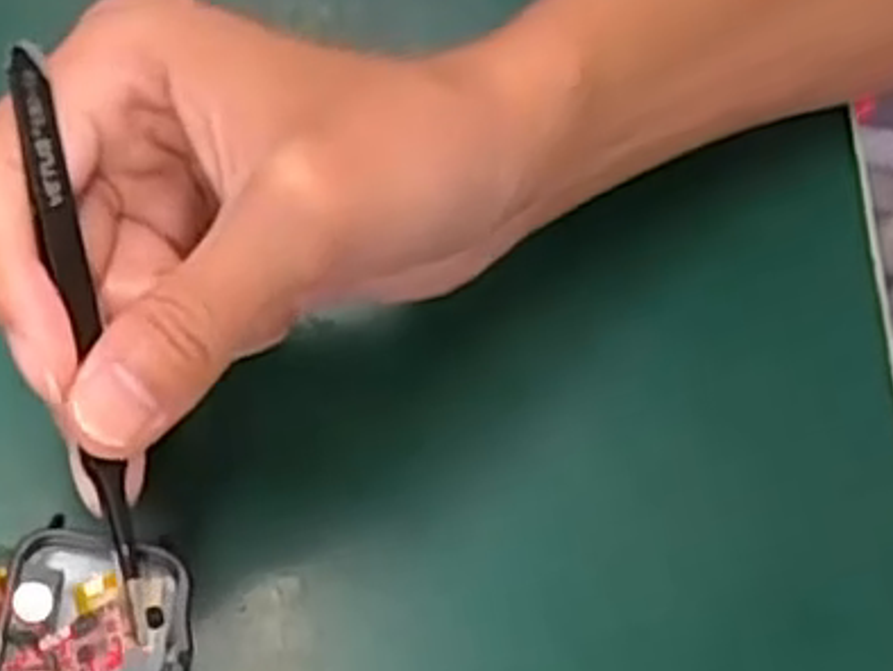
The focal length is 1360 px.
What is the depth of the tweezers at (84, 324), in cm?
26.5
